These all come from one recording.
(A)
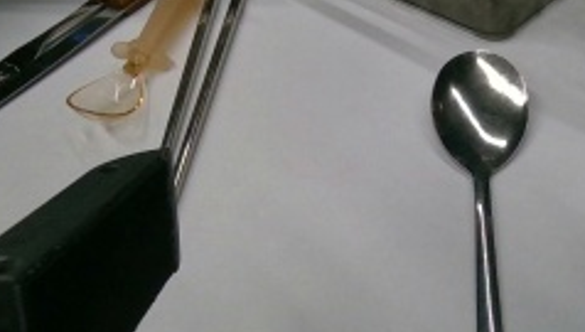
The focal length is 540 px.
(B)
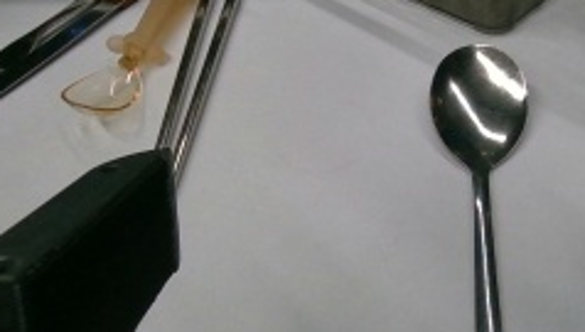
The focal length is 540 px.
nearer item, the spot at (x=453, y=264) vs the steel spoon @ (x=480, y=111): The spot at (x=453, y=264).
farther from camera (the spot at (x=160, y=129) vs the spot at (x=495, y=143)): The spot at (x=160, y=129).
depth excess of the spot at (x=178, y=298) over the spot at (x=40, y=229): 10.4 centimetres.
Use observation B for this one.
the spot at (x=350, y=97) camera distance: 22.1 centimetres.
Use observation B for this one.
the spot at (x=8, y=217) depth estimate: 22.1 centimetres.
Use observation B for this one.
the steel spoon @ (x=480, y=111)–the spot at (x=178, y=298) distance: 12.0 centimetres.
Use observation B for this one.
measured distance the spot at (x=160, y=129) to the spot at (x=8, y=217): 6.4 centimetres.
